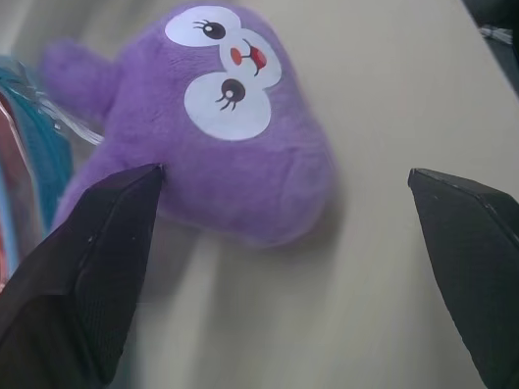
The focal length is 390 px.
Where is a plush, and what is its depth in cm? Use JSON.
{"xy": [199, 99], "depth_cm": 11.6}
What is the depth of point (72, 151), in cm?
14.3
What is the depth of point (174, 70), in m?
0.120
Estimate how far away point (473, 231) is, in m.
0.074
